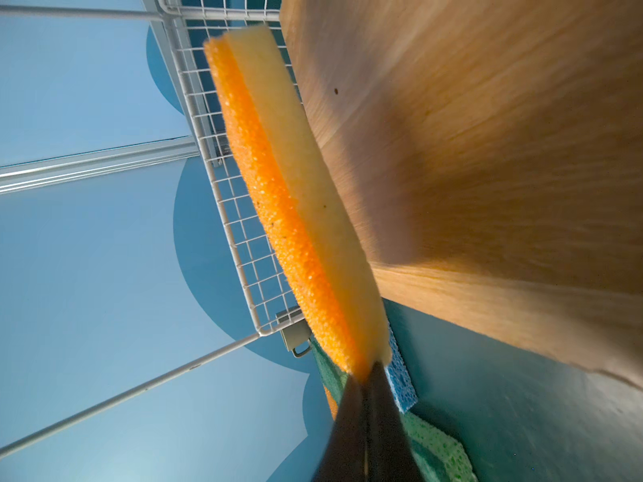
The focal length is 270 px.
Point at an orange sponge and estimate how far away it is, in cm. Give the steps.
Pixel: (292, 191)
Opposite edges: (226, 33), (369, 371)
Size in the image = √((369 − 226)² + (371 − 33)²) = 367 px
Actual size ≈ 11.2 cm
Distance = focal length × actual size ÷ size in the image = 270 × 11.2 ÷ 367 = 8.2 cm
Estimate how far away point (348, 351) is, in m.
0.085
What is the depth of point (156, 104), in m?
0.458
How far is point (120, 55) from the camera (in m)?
0.353
